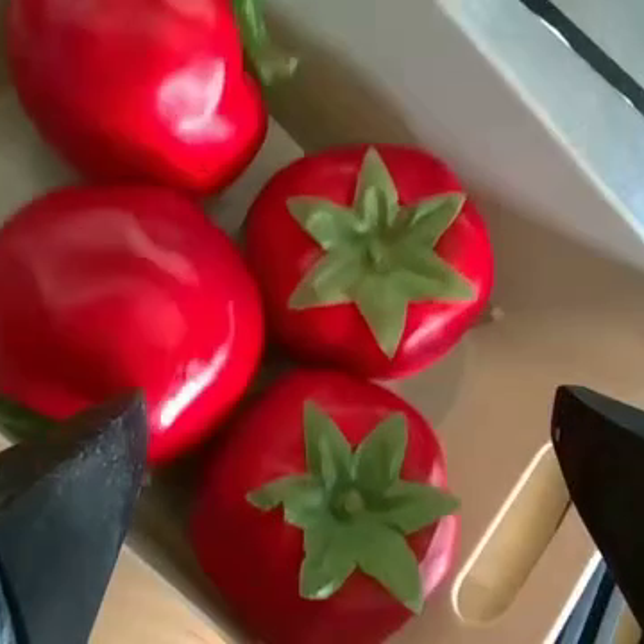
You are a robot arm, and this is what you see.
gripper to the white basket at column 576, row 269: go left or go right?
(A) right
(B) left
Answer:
(A)
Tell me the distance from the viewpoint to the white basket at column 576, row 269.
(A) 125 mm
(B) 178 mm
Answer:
(B)
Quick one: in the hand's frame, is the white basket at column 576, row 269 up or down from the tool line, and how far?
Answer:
Up: 9 mm
